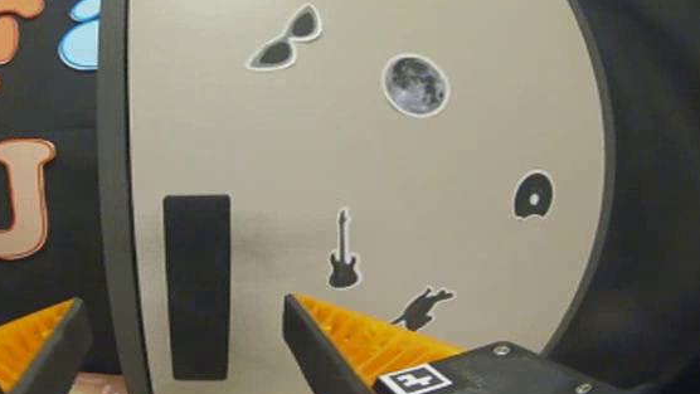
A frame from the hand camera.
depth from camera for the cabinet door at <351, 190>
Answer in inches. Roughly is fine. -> The depth is 10 inches.
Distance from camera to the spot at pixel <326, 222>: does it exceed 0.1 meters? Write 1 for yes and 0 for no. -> 1
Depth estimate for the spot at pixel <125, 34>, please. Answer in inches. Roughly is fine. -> Its depth is about 8 inches.
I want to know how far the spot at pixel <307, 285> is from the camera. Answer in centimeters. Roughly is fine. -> Around 26 centimeters.
